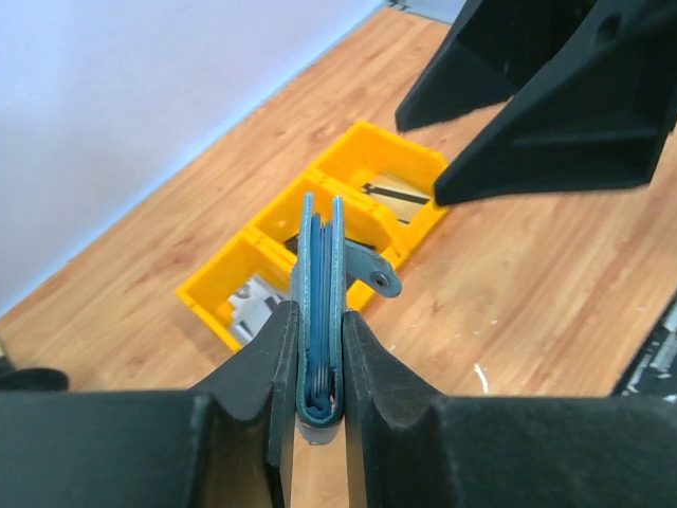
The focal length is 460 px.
Operator: What's the camera's distance to the card holder at <319, 276>?
(A) 22 cm
(B) 55 cm
(C) 35 cm
(D) 14 cm
Robot: (D) 14 cm
Operator: Please report the distance between the lens and point <604, 231>.
(A) 59 cm
(B) 29 cm
Robot: (A) 59 cm
Operator: From the camera's point of view, is point <29, 37> or point <317, 69> farther away?
(A) point <29, 37>
(B) point <317, 69>
Robot: (B) point <317, 69>
Operator: Which has the larger distance to the camera, point <235, 439> or point <65, 133>?
(A) point <65, 133>
(B) point <235, 439>
Robot: (A) point <65, 133>
Operator: Point <385, 143> is how far from the camera?
(A) 23 cm
(B) 111 cm
(C) 38 cm
(D) 65 cm
Robot: (D) 65 cm
Operator: How far back from the lens is point <426, 240>?
(A) 63 cm
(B) 37 cm
Robot: (A) 63 cm
Operator: Could you work out the distance between the card holder at <319, 276> and point <385, 143>?
(A) 95 cm
(B) 54 cm
(C) 164 cm
Robot: (B) 54 cm
